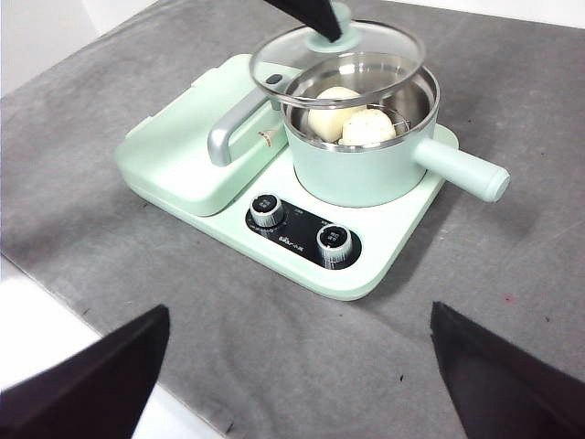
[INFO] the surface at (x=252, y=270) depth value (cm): 46.5
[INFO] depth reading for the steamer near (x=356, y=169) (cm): 38.6
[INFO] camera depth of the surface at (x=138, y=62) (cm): 80.1
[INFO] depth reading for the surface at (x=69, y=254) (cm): 51.4
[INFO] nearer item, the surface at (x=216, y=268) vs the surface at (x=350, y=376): surface at (x=350, y=376)
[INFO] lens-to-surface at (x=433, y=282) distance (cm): 42.8
